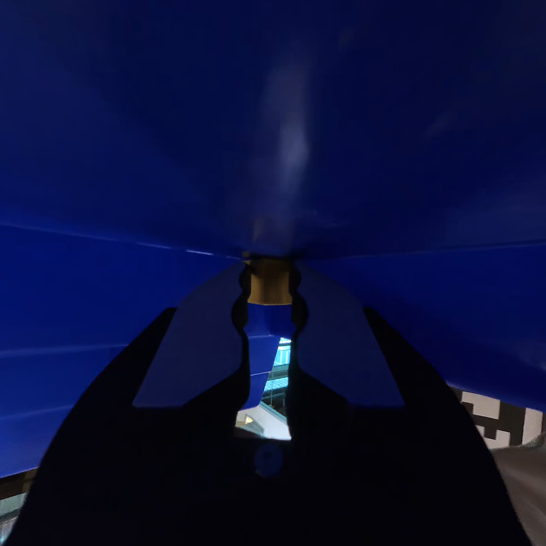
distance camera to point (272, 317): 17 centimetres
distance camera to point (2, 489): 261 centimetres
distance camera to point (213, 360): 7 centimetres
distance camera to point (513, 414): 44 centimetres
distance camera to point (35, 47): 3 centimetres
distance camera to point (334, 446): 5 centimetres
